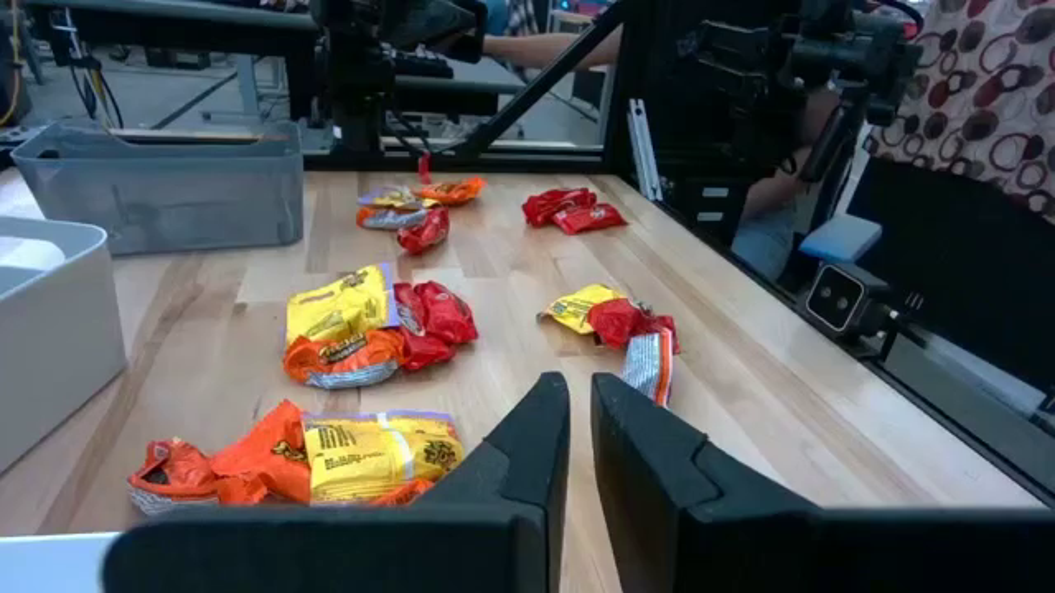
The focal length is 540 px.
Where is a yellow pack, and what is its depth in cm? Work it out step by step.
Location: (342, 310)
Endpoints: (287, 319), (393, 293)
Span in the image = sqrt((393 - 287)^2 + (319 - 293)^2) = 109 px
Real span ≈ 7.3 cm
Depth = focal length * real span / span in the image = 540 * 7.3 / 109 = 36.2 cm
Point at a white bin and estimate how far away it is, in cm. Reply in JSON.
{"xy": [60, 322], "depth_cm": 25.9}
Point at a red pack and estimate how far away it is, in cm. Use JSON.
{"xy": [554, 200], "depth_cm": 59.4}
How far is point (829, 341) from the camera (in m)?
0.425
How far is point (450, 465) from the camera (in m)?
0.251
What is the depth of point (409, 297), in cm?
38.4
